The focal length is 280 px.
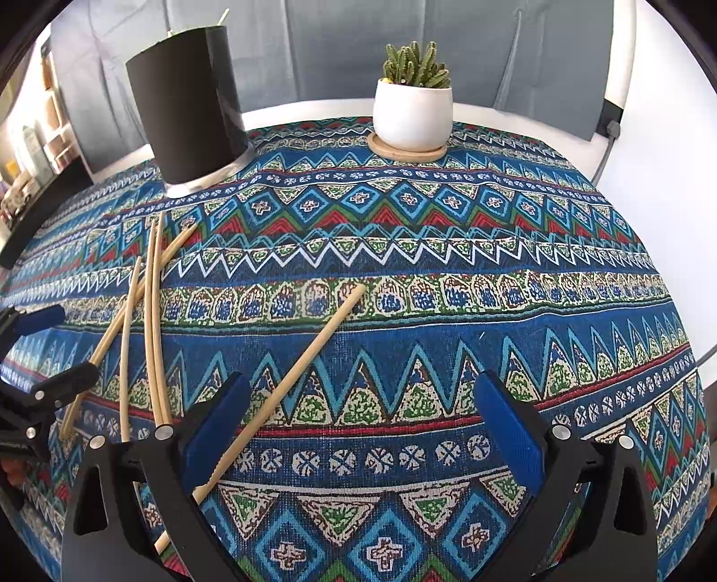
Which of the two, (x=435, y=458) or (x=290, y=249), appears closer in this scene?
(x=435, y=458)

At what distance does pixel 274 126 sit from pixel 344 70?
0.16 meters

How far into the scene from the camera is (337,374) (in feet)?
0.39

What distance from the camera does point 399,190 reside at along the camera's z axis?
20.3 cm

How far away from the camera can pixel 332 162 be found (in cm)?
23.5

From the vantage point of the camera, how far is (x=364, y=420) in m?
0.11

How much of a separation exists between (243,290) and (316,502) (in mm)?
116

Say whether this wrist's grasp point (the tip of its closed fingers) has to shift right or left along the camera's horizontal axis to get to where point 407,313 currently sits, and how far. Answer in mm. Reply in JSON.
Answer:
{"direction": "right", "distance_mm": 24}

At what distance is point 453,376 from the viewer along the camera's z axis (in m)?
0.12

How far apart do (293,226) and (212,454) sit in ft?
0.49

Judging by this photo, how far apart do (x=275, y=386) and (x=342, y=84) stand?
0.45 m

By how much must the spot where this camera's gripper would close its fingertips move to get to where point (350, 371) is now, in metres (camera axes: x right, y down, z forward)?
(-0.005, -0.004, -0.009)

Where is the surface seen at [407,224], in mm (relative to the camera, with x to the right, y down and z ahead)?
(33, -49, 179)

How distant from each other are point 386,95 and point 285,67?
26.3 cm

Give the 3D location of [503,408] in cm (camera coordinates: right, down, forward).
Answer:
(5.0, 3.7, 7.9)

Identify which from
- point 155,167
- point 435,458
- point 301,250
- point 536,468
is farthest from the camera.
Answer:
point 155,167

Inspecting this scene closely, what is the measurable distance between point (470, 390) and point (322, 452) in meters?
0.07

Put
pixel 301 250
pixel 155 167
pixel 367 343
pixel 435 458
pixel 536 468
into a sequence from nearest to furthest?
pixel 536 468
pixel 435 458
pixel 367 343
pixel 301 250
pixel 155 167

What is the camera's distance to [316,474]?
94mm

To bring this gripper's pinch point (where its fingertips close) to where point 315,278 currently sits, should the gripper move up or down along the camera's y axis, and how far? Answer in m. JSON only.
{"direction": "up", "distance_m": 0.048}

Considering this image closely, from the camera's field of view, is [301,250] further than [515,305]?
Yes

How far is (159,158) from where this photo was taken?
0.20m

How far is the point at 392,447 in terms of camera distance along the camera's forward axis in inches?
3.95

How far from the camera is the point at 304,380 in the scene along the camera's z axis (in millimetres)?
118

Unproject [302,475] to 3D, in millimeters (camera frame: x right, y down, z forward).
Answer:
(-22, 71, 93)

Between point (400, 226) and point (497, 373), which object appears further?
point (400, 226)

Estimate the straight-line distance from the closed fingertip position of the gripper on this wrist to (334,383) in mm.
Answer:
16
